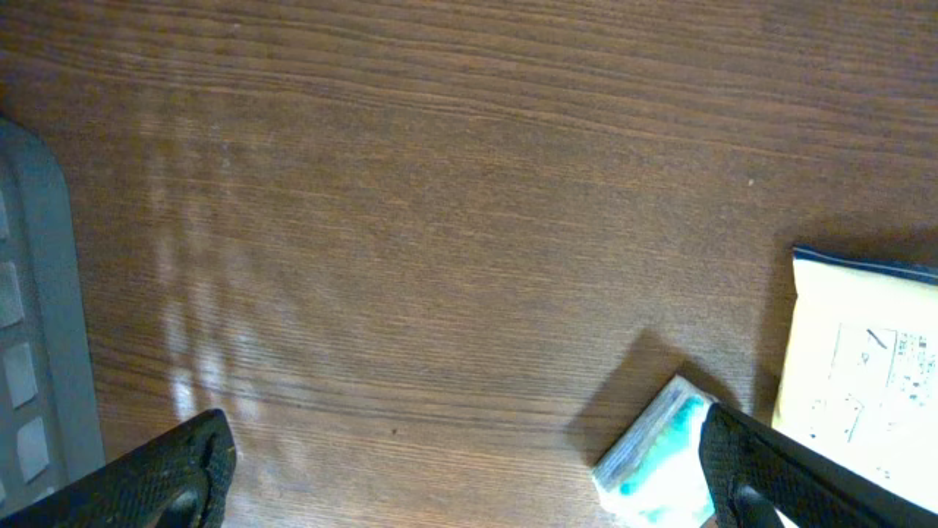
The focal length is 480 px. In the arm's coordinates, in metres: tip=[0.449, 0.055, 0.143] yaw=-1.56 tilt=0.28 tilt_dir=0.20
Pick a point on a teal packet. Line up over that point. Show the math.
Teal packet: at (661, 455)
Spot straight below the gripper: (485, 276)
Gap right in the picture ≈ 0.091 m
Gap up in the picture ≈ -0.086 m
Picture right, in the arm's axes = (cos(yaw), sin(yaw)) = (cos(-1.56), sin(-1.56)) = (0.011, -1.000)
Picture up, in the arm's axes = (-sin(yaw), cos(yaw)) = (1.000, 0.011)
Move = gap right × picture right + gap up × picture up = 0.091 × (0.011, -1.000) + (-0.086) × (1.000, 0.011) = (-0.085, -0.092) m
Target = tip + move = (0.449, 0.055) + (-0.085, -0.092) = (0.364, -0.037) m
Distance to move = √((-0.085)² + (-0.092)²) = 0.125 m
Lined up to begin with (within 0.02 m)? 0.125 ≥ 0.02, so no
